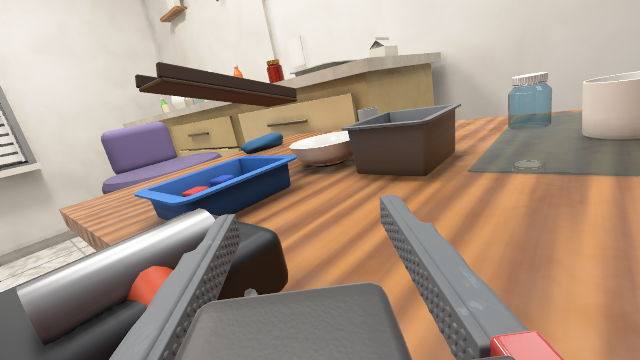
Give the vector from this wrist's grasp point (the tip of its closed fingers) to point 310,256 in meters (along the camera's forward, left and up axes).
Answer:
(0.131, 0.004, -0.056)

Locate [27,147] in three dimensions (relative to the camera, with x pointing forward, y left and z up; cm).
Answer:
(266.9, 267.4, 29.7)

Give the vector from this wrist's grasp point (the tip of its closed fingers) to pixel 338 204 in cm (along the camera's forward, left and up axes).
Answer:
(25.3, -3.3, -1.3)

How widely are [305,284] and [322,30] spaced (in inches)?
81.92

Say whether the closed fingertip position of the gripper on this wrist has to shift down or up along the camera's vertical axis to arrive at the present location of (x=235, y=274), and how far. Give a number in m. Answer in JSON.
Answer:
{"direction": "down", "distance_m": 0.034}

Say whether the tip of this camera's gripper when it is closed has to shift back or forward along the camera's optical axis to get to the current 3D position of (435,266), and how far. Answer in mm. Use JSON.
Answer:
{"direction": "back", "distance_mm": 67}

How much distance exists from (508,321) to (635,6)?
1696mm

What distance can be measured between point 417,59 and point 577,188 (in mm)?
1169

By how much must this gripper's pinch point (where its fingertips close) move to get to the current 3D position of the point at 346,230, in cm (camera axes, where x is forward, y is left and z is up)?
(17.1, -3.7, -3.7)

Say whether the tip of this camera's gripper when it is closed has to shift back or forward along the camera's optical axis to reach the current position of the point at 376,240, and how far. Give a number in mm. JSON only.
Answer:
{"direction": "forward", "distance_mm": 136}

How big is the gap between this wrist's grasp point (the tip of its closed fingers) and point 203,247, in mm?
60

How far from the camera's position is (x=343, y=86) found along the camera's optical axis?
46.21 inches

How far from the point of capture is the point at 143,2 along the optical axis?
3.389 m

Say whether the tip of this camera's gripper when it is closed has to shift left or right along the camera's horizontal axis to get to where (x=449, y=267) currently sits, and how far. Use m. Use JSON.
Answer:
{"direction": "right", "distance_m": 0.050}

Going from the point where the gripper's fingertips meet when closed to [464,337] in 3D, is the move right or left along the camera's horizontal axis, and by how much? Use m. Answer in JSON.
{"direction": "right", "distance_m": 0.044}

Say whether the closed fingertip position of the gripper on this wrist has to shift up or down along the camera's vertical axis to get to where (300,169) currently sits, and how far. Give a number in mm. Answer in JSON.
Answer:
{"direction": "up", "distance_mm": 46}

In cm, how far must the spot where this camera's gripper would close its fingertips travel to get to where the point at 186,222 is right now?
7.6

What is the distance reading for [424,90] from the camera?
151.3cm

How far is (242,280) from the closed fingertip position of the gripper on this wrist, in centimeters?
5.8

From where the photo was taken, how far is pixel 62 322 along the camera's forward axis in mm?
128
